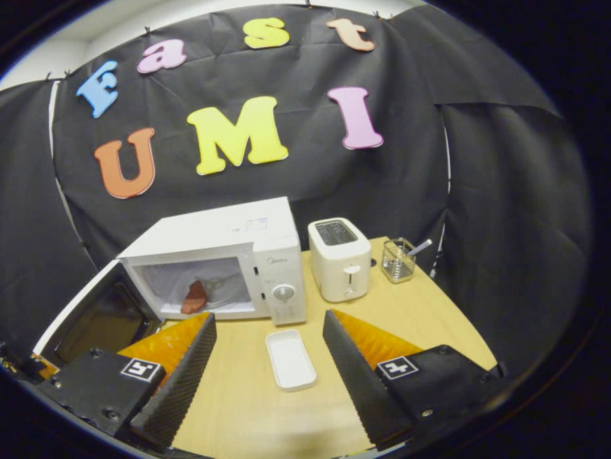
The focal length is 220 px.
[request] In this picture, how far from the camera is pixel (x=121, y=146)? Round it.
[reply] 62 cm.
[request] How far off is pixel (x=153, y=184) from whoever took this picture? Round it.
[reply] 72 cm.
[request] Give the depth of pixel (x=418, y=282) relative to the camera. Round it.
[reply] 57 cm.
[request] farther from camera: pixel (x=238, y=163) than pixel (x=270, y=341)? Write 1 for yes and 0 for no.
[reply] 1
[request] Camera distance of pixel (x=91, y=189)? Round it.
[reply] 63 cm.
